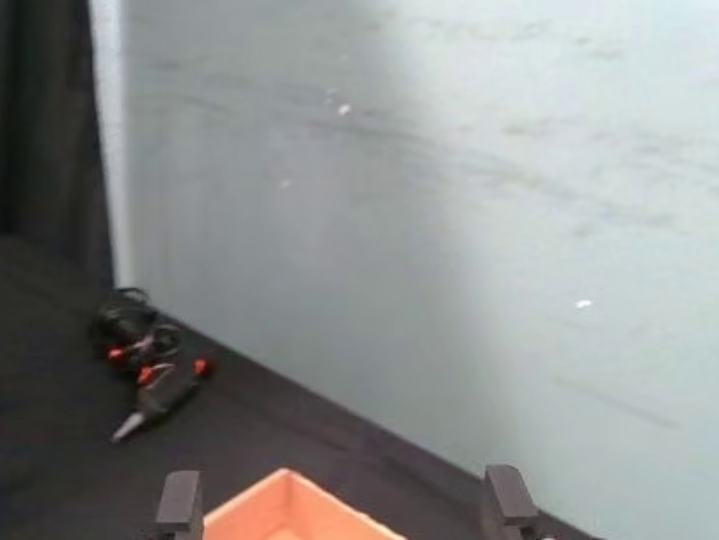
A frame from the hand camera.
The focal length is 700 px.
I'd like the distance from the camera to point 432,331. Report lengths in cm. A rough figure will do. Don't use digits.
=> eighty-two centimetres
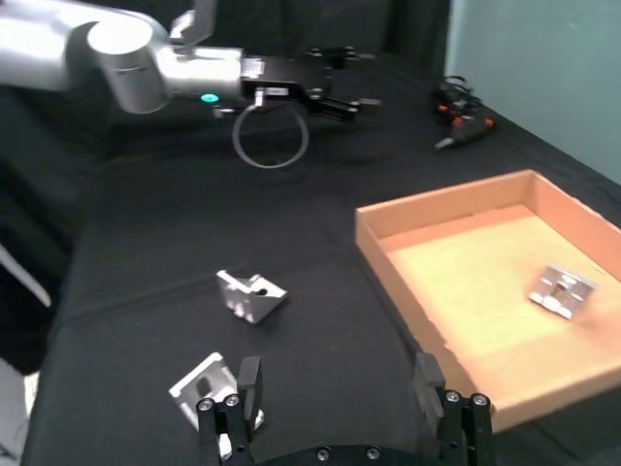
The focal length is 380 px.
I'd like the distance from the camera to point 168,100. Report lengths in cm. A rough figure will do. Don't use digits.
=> forty-three centimetres
